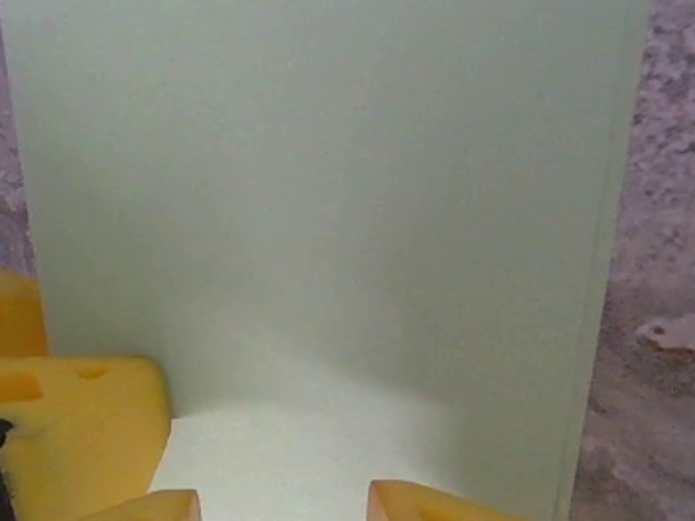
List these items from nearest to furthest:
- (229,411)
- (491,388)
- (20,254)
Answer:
(491,388), (229,411), (20,254)

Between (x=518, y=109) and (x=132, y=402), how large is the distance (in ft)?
0.24

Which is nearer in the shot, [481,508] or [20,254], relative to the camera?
[481,508]

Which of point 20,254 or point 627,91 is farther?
point 20,254

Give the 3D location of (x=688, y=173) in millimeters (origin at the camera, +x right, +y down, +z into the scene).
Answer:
(31, -8, 72)

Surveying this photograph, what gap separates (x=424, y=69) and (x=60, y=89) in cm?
6.4

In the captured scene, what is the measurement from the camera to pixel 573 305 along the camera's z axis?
8.4 cm

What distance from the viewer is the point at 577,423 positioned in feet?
0.29

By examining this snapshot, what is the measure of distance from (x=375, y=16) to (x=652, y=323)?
44mm

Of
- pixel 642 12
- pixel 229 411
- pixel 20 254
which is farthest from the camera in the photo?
pixel 20 254

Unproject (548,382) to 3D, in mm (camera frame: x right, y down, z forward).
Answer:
(22, 14, 88)

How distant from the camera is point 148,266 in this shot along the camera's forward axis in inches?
4.85

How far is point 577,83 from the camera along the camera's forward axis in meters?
0.08

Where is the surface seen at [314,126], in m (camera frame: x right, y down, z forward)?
(-0.004, -0.017, 0.097)

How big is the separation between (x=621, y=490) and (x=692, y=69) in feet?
0.15

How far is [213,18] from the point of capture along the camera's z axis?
100mm

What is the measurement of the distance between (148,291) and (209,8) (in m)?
0.05

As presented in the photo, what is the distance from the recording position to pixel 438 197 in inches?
3.54

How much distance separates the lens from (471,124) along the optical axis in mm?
84

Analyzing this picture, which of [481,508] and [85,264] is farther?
[85,264]

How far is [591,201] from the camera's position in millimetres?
79

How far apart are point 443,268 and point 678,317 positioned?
26 mm

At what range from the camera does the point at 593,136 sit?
0.252 feet
